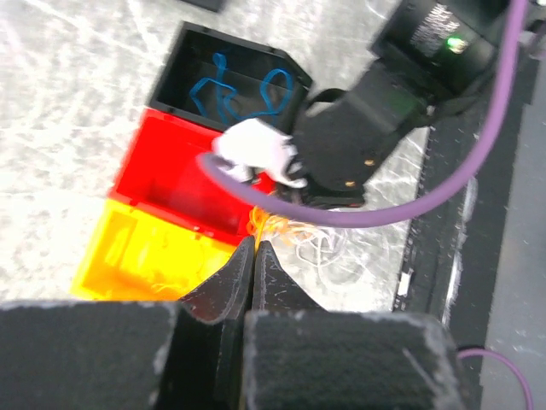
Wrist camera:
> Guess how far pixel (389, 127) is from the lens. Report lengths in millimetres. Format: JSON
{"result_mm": 193}
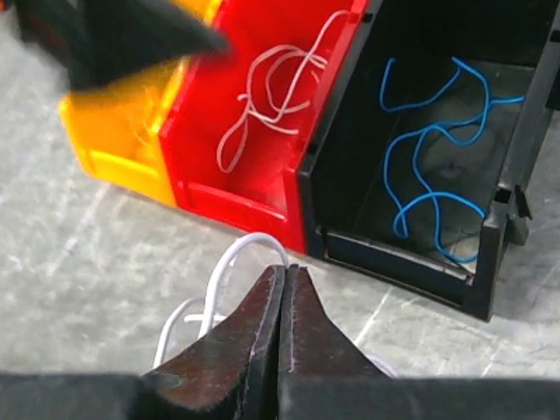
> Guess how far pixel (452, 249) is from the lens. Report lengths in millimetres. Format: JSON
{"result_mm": 339}
